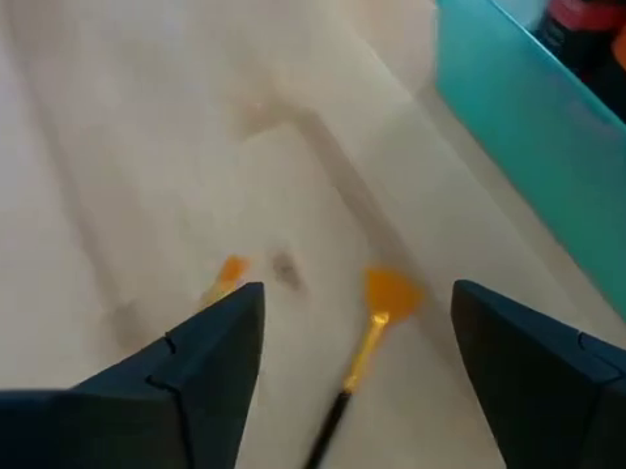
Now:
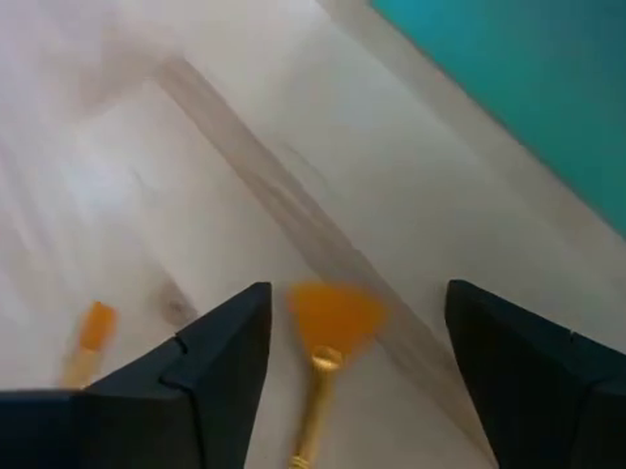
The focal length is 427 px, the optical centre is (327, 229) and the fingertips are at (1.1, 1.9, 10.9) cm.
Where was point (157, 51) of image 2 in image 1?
[298, 106]
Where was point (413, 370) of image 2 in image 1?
[434, 336]
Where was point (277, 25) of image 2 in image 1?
[380, 100]
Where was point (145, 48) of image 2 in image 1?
[290, 103]
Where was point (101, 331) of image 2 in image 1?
[236, 271]
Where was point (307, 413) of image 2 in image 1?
[360, 349]
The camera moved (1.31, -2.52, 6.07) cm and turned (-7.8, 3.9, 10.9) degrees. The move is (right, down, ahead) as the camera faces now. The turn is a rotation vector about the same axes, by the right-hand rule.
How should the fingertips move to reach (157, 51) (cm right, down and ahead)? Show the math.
Match in image 1: (298, 106)
Lens distortion: small
Corrected for the turn = (298, 106) rotated by (7.8, -3.9, -10.9) degrees = (237, 50)
Disparity in x = 237 − 157 = 80 px
Pixels from centre = 237 − 327 = -90 px
Depth = (focal length × move right − pixels from centre × move ahead) ÷ disparity = (427 × 1.31 − (-90) × 6.07) ÷ 80 = (559.37 − (-546.3)) ÷ 80 = 1105.67 ÷ 80 = 13.8 cm
Right of the camera = (x − centre x) × depth ÷ focal length = (157 − 327) × 13.8 ÷ 427 = -5.5 cm
Down from the camera = (y − centre y) × depth ÷ focal length = (51 − 229) × 13.8 ÷ 427 = -5.8 cm
From the fingertips = (right, down, depth) − fingertips = (-5.5, -5.8, 13.8) − (1.1, 1.9, 10.9) = (-6.6, -7.7, 2.9) cm
Between the fingers? no
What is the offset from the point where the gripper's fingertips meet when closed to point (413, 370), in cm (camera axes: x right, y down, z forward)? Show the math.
Match in image 1: (434, 336)
Lens distortion: small
Corrected for the turn = (434, 336) rotated by (7.8, -3.9, -10.9) degrees = (414, 257)
Disparity in y = 257 − 370 = -113 px
Pixels from centre = 257 − 229 = 28 px
Depth = (focal length × move down − pixels from centre × move ahead) ÷ disparity = (427 × (-2.52) − 28 × 6.07) ÷ (-113) = (-1076.04 − 169.96) ÷ (-113) = -1246 ÷ (-113) = 11.0 cm
Right of the camera = (x − centre x) × depth ÷ focal length = (413 − 327) × 11.0 ÷ 427 = 2.2 cm
Down from the camera = (y − centre y) × depth ÷ focal length = (370 − 229) × 11.0 ÷ 427 = 3.6 cm
From the fingertips = (right, down, depth) − fingertips = (2.2, 3.6, 11.0) − (1.1, 1.9, 10.9) = (1.1, 1.7, 0.1) cm
Between the fingers? maybe
